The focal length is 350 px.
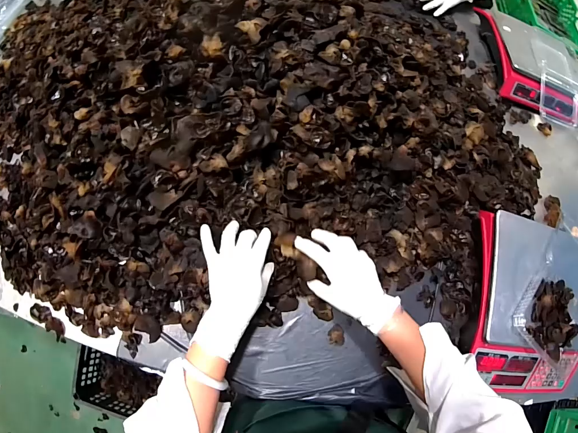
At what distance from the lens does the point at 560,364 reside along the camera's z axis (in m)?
0.475

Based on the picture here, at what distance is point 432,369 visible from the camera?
14.40 inches

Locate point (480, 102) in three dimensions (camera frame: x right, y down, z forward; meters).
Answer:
(0.419, -0.250, 0.655)

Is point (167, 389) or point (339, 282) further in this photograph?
point (339, 282)

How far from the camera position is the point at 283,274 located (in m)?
0.524

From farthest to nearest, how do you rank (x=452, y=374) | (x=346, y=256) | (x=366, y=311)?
(x=346, y=256) → (x=366, y=311) → (x=452, y=374)

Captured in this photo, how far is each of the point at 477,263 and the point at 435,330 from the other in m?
0.237

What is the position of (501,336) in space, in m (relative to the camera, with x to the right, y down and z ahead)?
(0.327, 0.186, 0.446)

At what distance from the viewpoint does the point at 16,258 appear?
1.567ft

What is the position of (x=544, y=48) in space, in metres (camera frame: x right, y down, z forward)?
(0.668, -0.444, 0.656)

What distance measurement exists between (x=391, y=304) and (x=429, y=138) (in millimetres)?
295

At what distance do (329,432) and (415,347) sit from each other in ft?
0.492

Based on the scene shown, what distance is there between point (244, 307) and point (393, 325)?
0.191 meters

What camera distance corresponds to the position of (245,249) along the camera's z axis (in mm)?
472

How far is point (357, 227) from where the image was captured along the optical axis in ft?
1.822

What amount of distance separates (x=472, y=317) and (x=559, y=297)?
0.536 ft

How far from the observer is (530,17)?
930 mm

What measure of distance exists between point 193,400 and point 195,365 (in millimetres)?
45

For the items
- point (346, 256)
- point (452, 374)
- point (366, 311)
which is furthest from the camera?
point (346, 256)

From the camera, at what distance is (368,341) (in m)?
0.525

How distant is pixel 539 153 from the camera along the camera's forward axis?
69.9 centimetres

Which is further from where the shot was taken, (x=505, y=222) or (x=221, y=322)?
(x=505, y=222)
